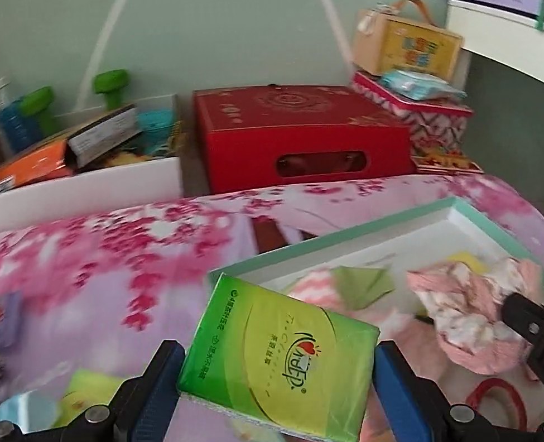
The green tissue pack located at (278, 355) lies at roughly 10 centimeters from the camera.
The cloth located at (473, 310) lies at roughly 17 centimeters from the camera.
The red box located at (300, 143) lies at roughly 49 centimeters from the camera.
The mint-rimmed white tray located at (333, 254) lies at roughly 31 centimeters from the camera.
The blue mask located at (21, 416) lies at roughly 13 centimeters from the camera.
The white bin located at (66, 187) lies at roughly 36 centimeters from the camera.
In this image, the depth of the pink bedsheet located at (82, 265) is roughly 30 centimeters.
